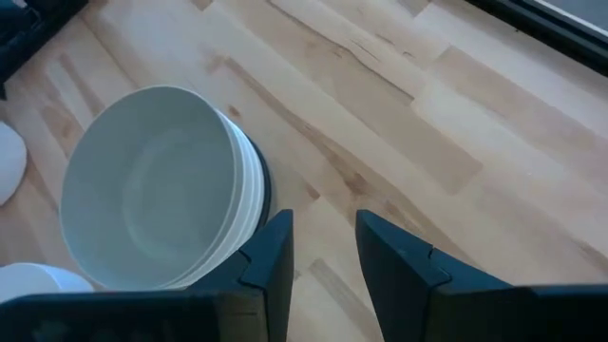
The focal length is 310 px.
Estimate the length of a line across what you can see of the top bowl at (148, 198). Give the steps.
Real size ≈ 15.5 cm
Edge pixels: (89, 275), (207, 104)
Size in pixels = √((207 − 89)² + (275 − 104)²) = 208 px
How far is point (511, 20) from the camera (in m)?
0.330
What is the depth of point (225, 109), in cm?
39.4
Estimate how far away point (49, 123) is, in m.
0.465
